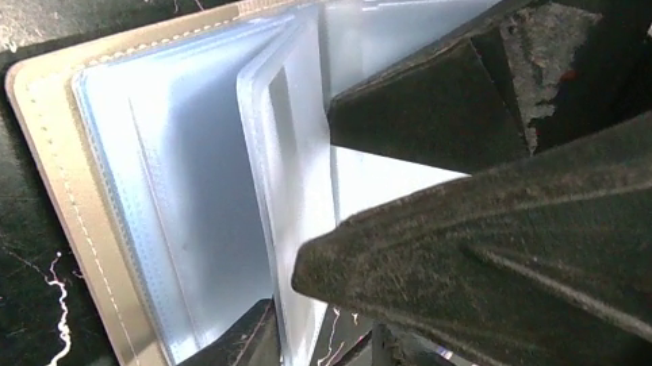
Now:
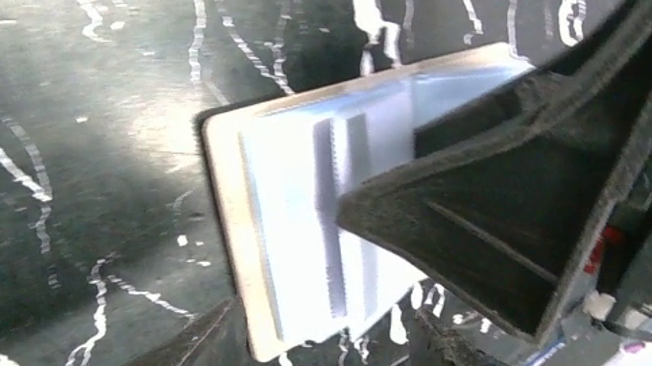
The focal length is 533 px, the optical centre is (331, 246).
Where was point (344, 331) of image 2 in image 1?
hidden
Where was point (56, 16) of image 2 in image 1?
out of view
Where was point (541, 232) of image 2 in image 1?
moved
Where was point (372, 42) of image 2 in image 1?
out of view
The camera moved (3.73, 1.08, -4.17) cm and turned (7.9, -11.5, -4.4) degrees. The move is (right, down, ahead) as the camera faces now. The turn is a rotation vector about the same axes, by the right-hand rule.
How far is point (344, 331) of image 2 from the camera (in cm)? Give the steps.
Same point in image 1: hidden, so can't triangulate
Depth by eye ≈ 25.4 cm
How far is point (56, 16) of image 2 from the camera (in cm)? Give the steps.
Same point in image 1: out of view, so can't triangulate
Depth by eye ≈ 14.6 cm
